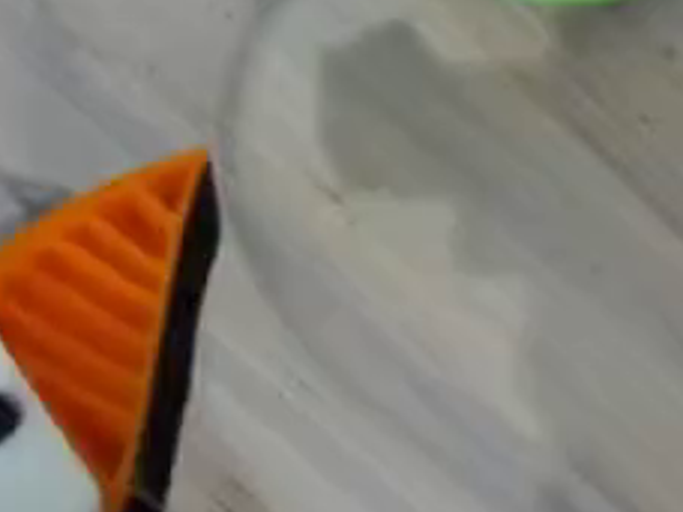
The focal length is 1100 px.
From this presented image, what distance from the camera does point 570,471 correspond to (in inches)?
16.32

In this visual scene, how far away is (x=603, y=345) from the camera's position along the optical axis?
394 millimetres

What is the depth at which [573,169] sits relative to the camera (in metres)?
0.373

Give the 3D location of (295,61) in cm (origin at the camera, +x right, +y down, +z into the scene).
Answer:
(-1.6, -6.7, 37.5)

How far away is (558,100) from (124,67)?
0.151 metres

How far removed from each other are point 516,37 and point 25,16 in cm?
16.9

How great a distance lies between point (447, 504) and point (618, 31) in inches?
7.53

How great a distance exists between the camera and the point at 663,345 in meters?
0.391

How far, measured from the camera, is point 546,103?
14.41 inches

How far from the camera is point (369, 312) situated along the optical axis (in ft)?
1.327

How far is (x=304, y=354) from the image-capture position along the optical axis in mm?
415

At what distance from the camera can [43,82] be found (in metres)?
0.393

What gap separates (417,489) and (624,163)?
0.490 ft

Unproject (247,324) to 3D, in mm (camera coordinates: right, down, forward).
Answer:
(-34, 25, 414)

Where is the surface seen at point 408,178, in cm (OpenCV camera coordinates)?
(2.4, -2.7, 38.3)

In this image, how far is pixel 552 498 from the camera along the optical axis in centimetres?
42.0
